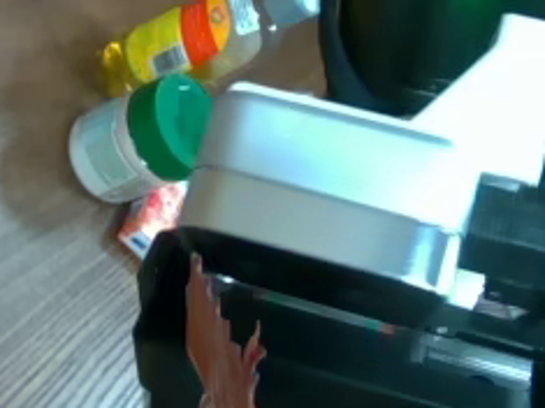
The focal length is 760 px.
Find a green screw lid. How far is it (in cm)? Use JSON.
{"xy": [172, 100], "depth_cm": 46.4}
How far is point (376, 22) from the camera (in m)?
0.182
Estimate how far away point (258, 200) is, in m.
0.109
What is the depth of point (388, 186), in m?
0.108
